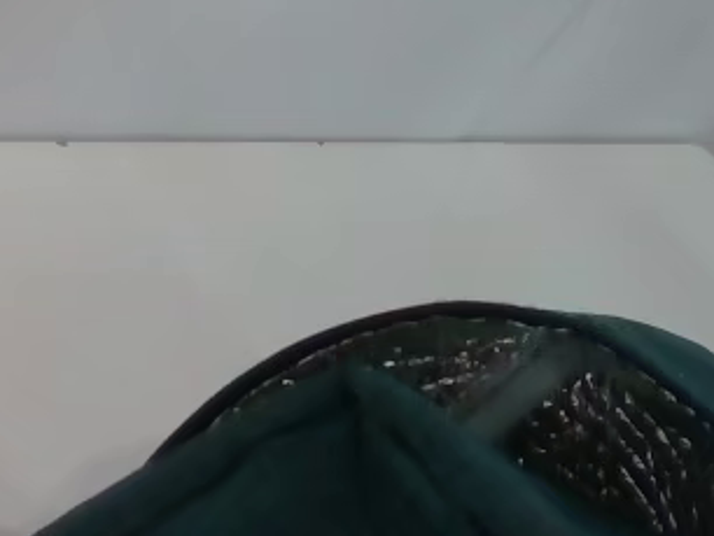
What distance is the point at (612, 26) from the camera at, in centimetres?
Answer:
roughly 65.3 cm
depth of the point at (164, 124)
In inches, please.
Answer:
roughly 20.3 in
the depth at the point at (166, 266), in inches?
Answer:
roughly 19.0 in
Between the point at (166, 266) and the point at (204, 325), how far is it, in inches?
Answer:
roughly 1.0 in
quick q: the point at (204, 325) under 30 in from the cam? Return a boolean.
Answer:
true
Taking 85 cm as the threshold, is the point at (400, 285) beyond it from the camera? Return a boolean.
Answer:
false
